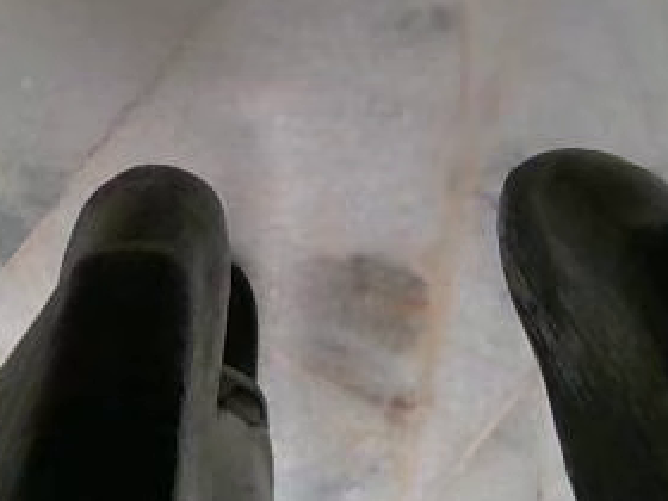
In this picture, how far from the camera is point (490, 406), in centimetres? Roughly 65.5 cm.
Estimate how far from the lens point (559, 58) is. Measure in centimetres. Roughly 63.1 cm.
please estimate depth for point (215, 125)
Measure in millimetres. Roughly 612 mm.
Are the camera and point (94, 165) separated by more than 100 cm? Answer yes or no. No.
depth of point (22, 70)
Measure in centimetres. Roughly 59.4 cm.
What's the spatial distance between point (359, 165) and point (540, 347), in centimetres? Roughly 53.5 cm.
